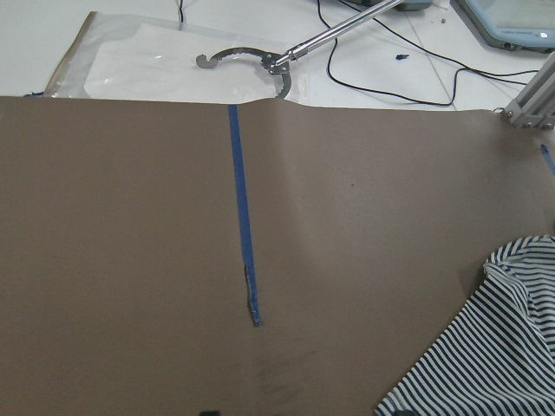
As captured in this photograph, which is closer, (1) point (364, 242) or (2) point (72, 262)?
(2) point (72, 262)

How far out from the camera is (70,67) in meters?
0.584

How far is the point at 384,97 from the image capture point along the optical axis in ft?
2.276

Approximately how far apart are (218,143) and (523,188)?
0.359 metres

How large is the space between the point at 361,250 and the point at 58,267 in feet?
0.870

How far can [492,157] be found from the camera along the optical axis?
495 mm

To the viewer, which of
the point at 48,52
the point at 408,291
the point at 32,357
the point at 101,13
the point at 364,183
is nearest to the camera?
the point at 32,357

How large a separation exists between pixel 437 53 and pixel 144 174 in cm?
66.2

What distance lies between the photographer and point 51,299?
313 mm

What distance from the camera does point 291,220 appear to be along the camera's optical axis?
39.2 cm

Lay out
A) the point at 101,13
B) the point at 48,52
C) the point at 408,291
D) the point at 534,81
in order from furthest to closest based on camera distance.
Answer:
the point at 101,13 → the point at 48,52 → the point at 534,81 → the point at 408,291

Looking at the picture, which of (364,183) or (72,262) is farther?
(364,183)

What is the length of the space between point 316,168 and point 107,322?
0.250 metres

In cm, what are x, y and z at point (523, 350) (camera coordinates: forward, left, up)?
(35.2, -21.5, -12.3)

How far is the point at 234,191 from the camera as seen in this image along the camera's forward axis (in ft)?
1.309

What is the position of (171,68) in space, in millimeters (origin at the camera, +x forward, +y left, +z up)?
(623, 165, 220)

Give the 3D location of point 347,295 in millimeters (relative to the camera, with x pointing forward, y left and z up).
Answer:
(360, -62, -76)

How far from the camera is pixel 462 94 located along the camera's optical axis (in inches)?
29.11

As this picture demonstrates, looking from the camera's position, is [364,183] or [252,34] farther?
[252,34]

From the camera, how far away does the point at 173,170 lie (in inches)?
15.73

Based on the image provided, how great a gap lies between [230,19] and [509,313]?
0.644 metres

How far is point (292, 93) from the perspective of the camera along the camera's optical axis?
650 millimetres

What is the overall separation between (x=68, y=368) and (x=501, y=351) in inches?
13.97
